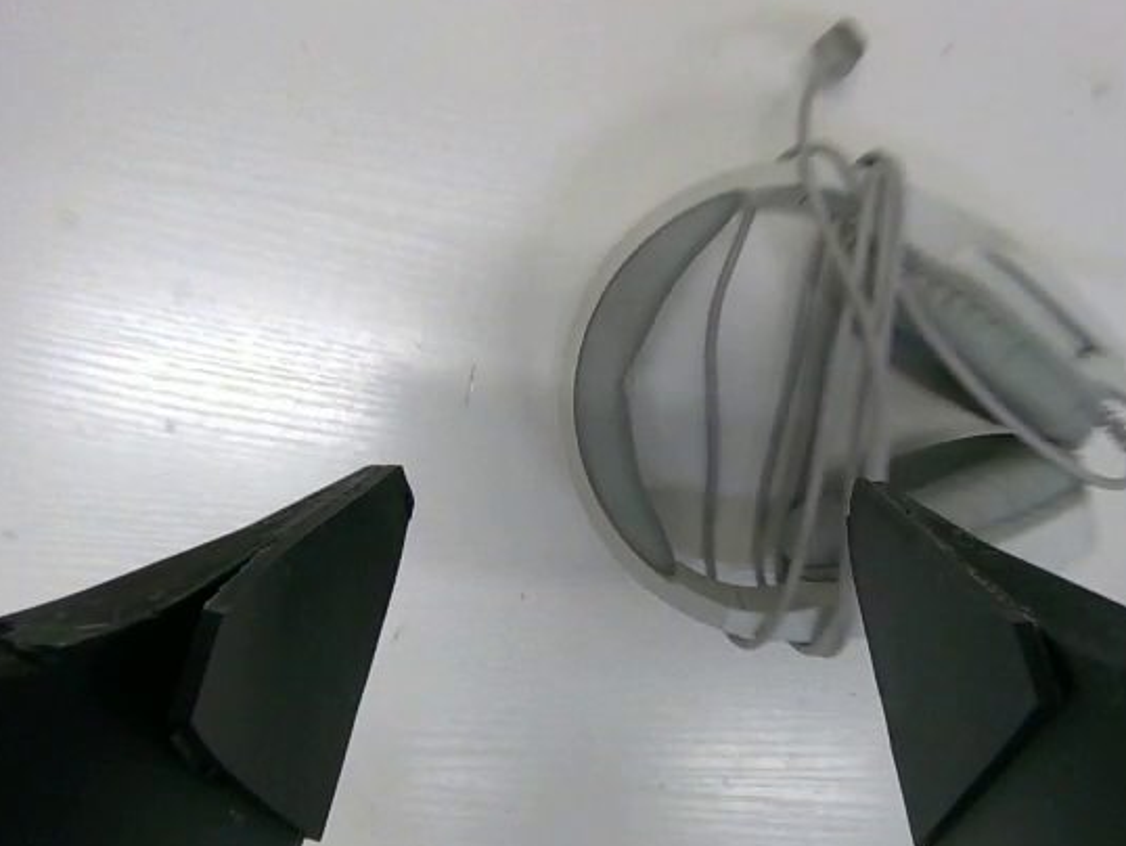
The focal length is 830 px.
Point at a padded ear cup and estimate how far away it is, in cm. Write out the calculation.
Position in the image: (1016, 361)
Endpoints: (908, 253), (1089, 434)
Span in the image = √((1089 − 908)² + (434 − 253)²) = 256 px
Real span ≈ 8.7 cm
Depth = focal length × real span / span in the image = 830 × 8.7 / 256 = 28.2 cm
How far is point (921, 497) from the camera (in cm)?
27.5
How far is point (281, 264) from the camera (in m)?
0.31
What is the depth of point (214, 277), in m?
0.30
